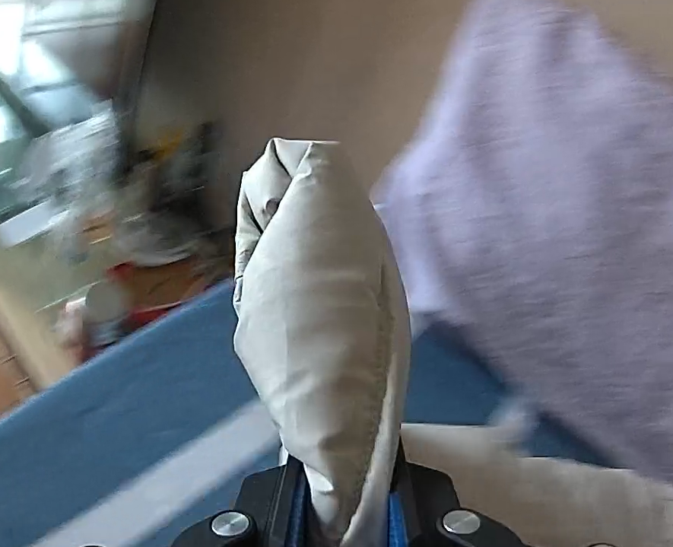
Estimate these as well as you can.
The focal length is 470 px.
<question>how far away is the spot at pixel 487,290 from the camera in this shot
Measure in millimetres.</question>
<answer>377</answer>
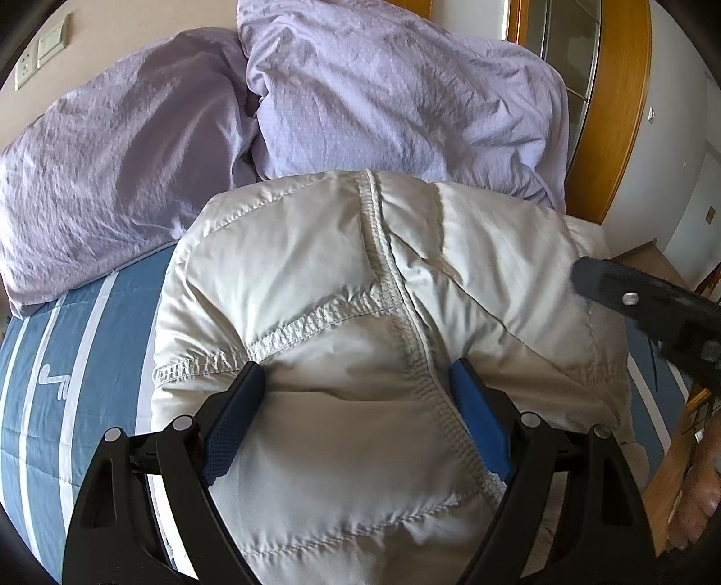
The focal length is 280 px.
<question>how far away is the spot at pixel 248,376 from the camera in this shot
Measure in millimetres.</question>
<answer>97</answer>
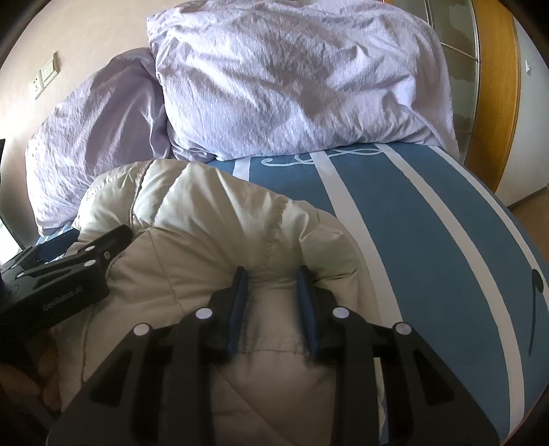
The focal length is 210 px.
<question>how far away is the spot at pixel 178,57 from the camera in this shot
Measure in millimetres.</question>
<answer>262</answer>
